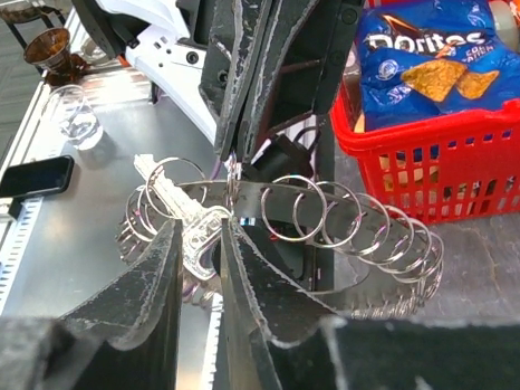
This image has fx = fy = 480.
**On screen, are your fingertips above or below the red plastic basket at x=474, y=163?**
below

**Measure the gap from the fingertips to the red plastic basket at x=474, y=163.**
41.8 cm

